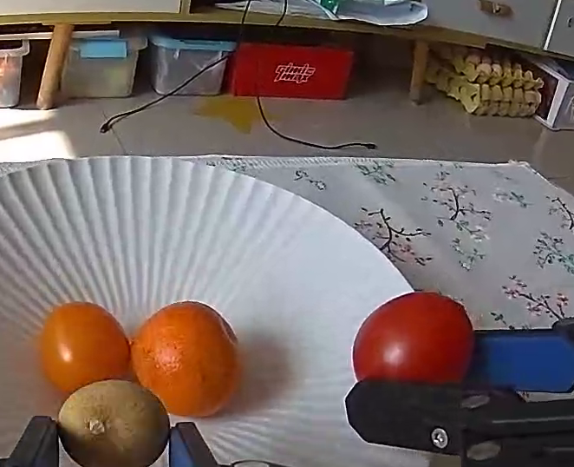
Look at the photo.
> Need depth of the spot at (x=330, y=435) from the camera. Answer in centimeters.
21.2cm
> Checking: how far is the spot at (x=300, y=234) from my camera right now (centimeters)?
28.8cm
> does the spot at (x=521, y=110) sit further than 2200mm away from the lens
no
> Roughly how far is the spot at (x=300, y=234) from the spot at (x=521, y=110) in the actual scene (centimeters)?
155.6cm
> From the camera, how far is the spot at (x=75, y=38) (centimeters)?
106.7cm
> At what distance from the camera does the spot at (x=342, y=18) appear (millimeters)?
1230mm
